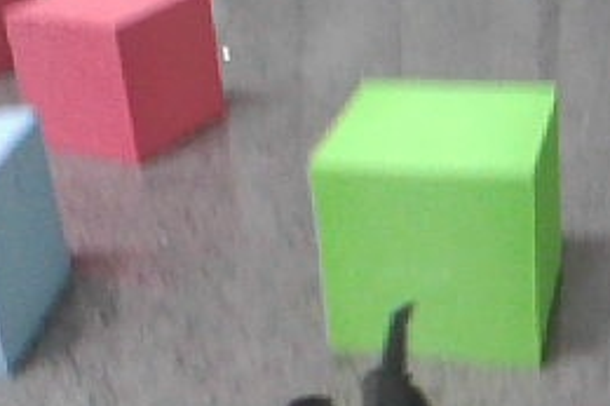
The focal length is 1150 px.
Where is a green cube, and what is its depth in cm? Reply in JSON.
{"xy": [435, 174], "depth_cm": 30.5}
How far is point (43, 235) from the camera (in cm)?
37.1
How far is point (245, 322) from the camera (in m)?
0.358
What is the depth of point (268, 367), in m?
0.334
